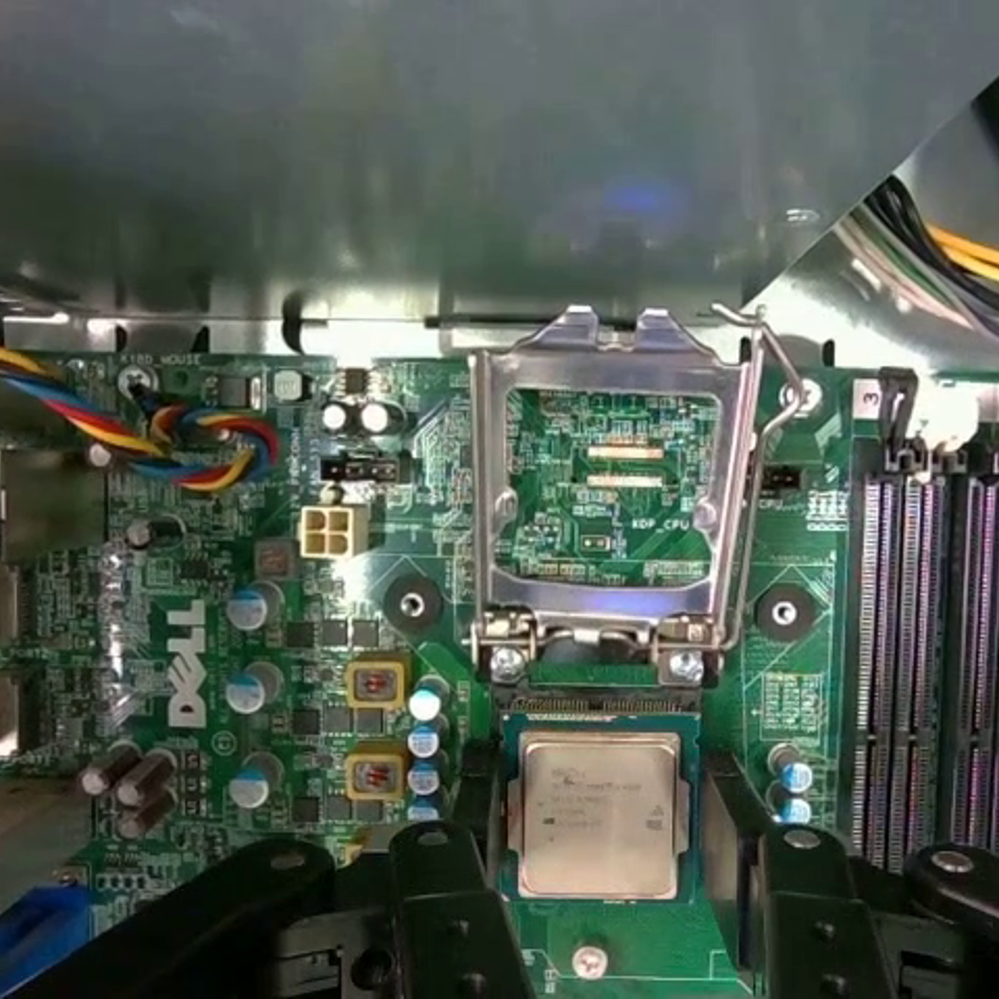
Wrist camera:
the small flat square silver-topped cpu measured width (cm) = 3.2
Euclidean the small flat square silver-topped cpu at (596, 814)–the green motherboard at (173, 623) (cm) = 9.3
